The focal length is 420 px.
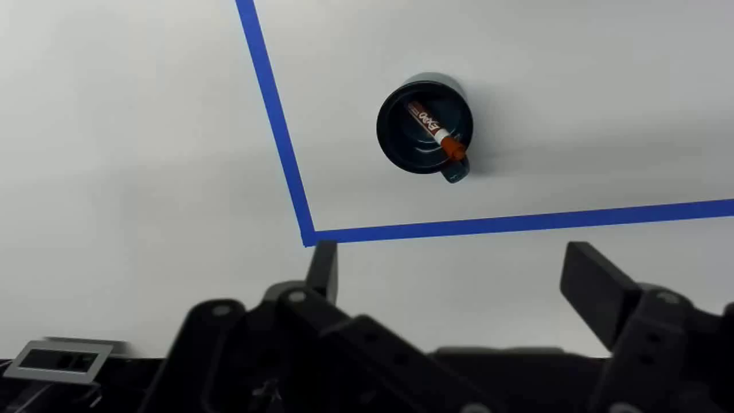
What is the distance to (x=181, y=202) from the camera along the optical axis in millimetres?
671

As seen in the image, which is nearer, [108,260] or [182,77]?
[182,77]

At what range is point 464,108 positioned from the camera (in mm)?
436

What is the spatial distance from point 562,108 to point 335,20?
0.954ft

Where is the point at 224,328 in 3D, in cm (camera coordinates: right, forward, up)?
(-3.5, 10.1, -2.9)

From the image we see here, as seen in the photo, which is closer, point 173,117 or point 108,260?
point 173,117

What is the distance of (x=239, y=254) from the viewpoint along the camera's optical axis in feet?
2.282

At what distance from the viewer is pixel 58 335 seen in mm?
885

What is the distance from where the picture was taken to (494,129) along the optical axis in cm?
52.9

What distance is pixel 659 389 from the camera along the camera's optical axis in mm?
75

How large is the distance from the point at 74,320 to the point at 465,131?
0.868 m

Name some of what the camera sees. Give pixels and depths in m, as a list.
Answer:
- marker [427, 121]: 0.469 m

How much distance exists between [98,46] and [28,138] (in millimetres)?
227

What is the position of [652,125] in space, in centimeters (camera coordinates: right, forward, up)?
(33.1, 49.4, 9.8)

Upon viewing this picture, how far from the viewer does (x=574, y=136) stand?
515mm

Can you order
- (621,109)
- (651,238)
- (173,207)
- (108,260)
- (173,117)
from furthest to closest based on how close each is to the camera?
(108,260) > (173,207) > (173,117) > (651,238) > (621,109)

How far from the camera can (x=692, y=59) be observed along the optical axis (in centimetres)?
45.6

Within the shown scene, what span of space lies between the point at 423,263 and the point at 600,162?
0.274 m
